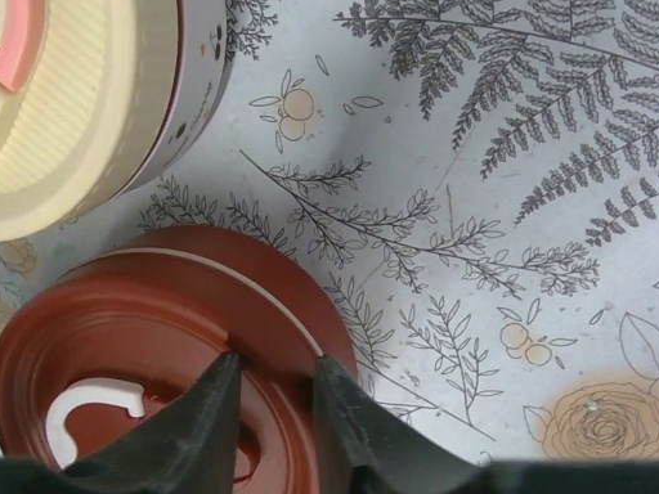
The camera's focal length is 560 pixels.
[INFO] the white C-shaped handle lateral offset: 47 millimetres to the left
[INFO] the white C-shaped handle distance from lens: 158 millimetres
